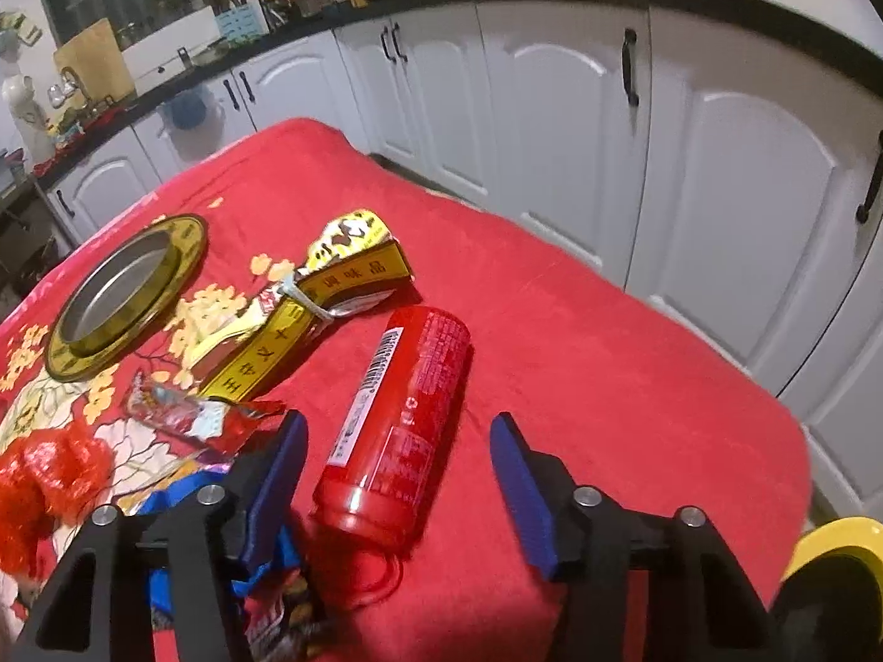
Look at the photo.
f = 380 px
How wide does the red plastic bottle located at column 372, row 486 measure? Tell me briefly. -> I'd say 32 millimeters.
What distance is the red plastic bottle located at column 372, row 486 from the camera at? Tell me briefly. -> It's roughly 108 millimeters from the lens.
